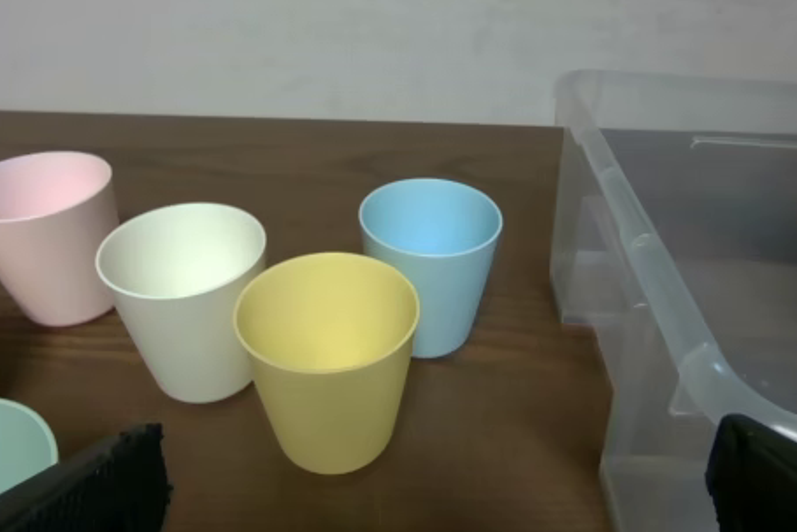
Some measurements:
claw tip to the yellow cup @ (327, 309) distance (inches):
7.5
lateral move to align with the container @ (752, 297) (inches; positive means right):
8.7
the container @ (752, 297) depth estimate (inches):
15.2
